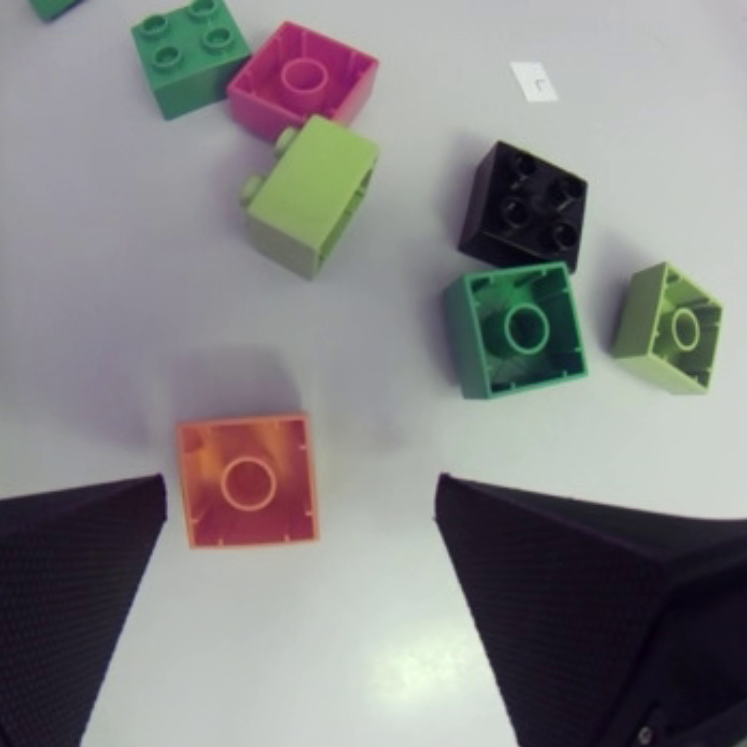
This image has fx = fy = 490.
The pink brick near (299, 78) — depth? ~12.4 centimeters
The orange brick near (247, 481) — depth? ~11.6 centimeters
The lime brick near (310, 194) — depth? ~10.8 centimeters
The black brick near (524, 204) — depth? ~11.8 centimeters
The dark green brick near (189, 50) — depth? ~12.3 centimeters
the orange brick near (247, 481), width ~3.2 centimeters
